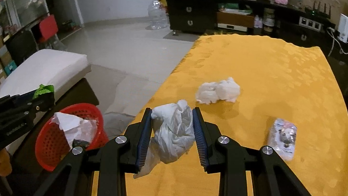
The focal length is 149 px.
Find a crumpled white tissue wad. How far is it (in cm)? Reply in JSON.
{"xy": [218, 91], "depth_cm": 27.8}
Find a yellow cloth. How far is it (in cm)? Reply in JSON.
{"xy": [270, 75], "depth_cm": 33.9}
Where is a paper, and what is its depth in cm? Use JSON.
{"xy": [70, 125], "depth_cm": 27.0}
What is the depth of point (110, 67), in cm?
126.5
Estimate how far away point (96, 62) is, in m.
1.40
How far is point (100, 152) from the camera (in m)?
0.07
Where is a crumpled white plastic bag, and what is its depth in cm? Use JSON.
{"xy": [174, 134], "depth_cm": 9.8}
